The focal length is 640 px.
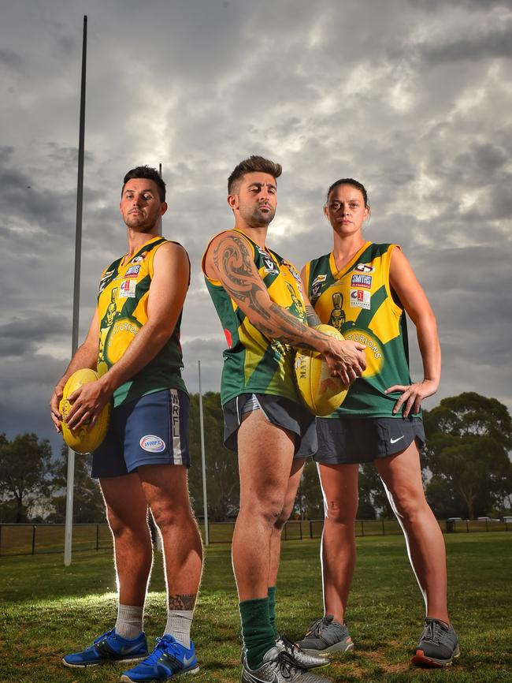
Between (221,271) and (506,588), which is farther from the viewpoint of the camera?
(506,588)

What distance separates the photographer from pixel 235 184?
3680 mm

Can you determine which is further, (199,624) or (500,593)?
(500,593)

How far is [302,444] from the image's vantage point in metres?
3.35

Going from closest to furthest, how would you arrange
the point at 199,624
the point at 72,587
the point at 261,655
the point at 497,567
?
1. the point at 261,655
2. the point at 199,624
3. the point at 72,587
4. the point at 497,567

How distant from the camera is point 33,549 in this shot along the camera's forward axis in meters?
22.2

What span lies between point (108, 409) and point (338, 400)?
53.2 inches

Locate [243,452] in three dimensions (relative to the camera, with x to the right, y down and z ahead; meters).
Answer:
(-0.06, 0.54, 3.13)

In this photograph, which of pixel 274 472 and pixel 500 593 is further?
pixel 500 593

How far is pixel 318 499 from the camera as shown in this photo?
117 ft

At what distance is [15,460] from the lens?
107 feet

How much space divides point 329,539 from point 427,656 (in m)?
0.88

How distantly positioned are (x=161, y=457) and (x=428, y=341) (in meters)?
1.95

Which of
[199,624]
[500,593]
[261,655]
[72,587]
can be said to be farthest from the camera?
[72,587]

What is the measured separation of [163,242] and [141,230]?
23cm

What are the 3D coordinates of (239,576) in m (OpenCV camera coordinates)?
(-0.08, 1.12, 3.06)

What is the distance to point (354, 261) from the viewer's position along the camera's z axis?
4.43 m

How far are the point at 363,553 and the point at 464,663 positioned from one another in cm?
1514

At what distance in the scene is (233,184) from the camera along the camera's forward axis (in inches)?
146

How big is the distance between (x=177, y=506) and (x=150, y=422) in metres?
0.49

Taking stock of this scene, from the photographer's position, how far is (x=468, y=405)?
1394 inches

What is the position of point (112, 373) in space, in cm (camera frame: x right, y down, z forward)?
(-81, 18, 361)

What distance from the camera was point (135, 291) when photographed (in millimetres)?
3893
